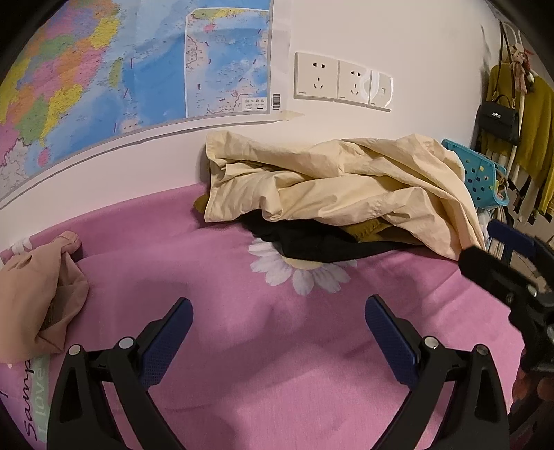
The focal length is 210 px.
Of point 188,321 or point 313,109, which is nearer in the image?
point 188,321

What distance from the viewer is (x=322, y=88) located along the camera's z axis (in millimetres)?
309

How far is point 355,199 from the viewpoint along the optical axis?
23.0cm

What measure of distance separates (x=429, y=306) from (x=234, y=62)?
43.6 centimetres

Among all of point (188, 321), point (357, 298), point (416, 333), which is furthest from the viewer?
point (357, 298)

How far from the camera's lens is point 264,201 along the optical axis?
227mm

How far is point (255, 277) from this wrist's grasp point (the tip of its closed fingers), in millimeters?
120

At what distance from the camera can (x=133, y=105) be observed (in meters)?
0.214

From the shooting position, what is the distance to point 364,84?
32.4 cm

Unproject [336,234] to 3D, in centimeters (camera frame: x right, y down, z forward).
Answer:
(8.0, -0.4, 28.1)

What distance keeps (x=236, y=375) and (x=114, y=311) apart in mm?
161

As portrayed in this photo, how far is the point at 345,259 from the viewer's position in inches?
10.67

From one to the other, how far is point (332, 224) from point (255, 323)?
14.0cm

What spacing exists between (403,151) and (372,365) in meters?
0.245

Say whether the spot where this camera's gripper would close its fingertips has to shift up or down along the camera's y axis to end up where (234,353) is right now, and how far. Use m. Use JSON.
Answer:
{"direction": "down", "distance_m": 0.073}

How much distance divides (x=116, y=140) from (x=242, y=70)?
0.729ft

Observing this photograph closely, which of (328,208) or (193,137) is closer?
(328,208)

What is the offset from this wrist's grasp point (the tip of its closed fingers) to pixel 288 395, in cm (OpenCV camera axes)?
(1.0, 9.9, 1.3)

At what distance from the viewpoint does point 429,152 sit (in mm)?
207

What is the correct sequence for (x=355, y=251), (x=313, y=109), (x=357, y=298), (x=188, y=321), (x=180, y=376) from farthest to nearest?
(x=313, y=109) > (x=355, y=251) > (x=357, y=298) > (x=180, y=376) > (x=188, y=321)

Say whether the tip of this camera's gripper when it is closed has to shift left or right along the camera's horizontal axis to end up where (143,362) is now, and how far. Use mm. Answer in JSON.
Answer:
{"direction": "left", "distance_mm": 50}

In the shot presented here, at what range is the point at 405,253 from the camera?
278mm

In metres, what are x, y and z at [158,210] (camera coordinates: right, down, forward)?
(-0.198, -0.045, 0.313)

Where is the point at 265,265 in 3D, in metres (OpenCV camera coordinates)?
(-0.015, 0.035, 0.262)

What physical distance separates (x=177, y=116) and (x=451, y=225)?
44.2 centimetres

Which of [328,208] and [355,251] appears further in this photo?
[355,251]

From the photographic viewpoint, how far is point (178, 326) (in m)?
0.091
